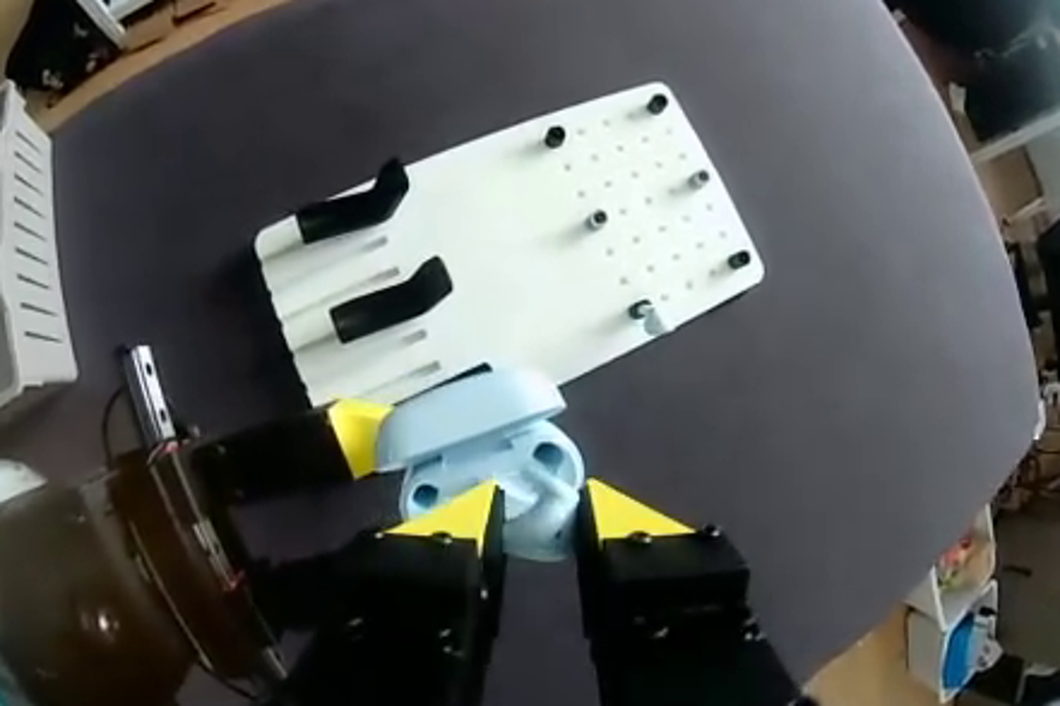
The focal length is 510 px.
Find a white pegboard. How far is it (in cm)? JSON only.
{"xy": [546, 286], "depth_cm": 30.1}
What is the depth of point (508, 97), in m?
0.322
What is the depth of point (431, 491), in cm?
12.1
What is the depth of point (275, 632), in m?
0.122
